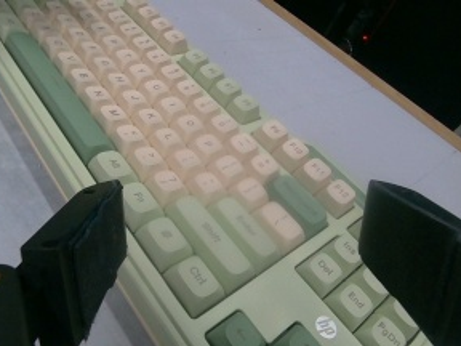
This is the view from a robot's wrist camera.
Q: In the image, is the green space bar at pixel (90, 141) up or down from the keyboard at pixel (264, 308)?
A: up
Q: In this wrist-camera shot, is the Ctrl key at pixel (189, 276) to the right or the left of the keyboard at pixel (264, 308)?
A: left
Q: Check this for me: is the Ctrl key at pixel (189, 276) narrower than 4 cm? (yes/no)
A: yes
